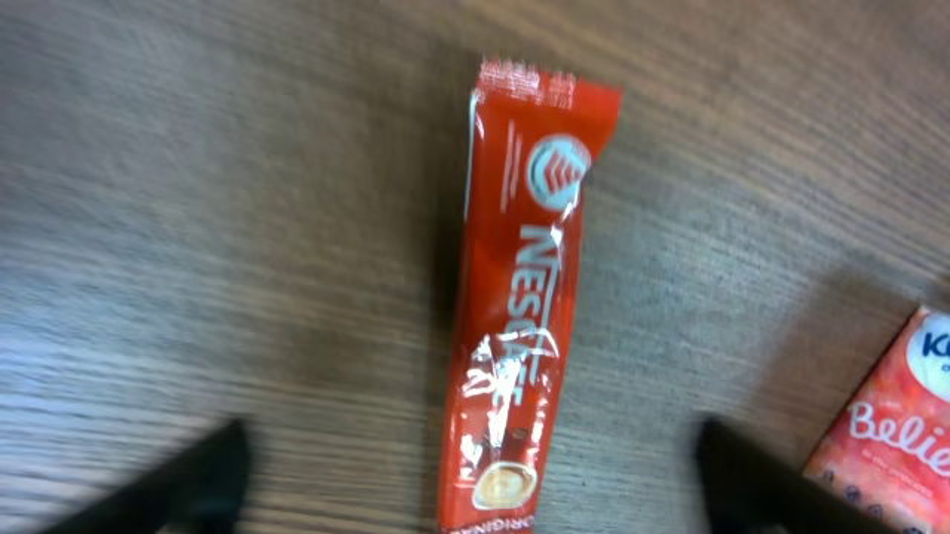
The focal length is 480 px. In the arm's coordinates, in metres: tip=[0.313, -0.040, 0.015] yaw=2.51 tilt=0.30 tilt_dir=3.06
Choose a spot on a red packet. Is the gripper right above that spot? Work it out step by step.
Red packet: at (542, 111)
Going straight down, the gripper lands at: (452, 391)
Error right in the picture ≈ 0.019 m
Error up in the picture ≈ 0.062 m
Picture right, in the arm's axes = (cos(yaw), sin(yaw)) = (cos(2.51), sin(2.51)) = (-0.807, 0.590)
Picture up, in the arm's axes = (-sin(yaw), cos(yaw)) = (-0.590, -0.807)
Move = error right * picture right + error up * picture up = 0.019 * (-0.807, 0.590) + 0.062 * (-0.590, -0.807) = (-0.052, -0.039) m
Goal = tip + move = (0.313, -0.040) + (-0.052, -0.039) = (0.261, -0.079) m
Length of the move = sqrt((-0.052)^2 + (-0.039)^2) = 0.065 m
Lined up (within 0.02 m)? 0.065 >= 0.02, so no
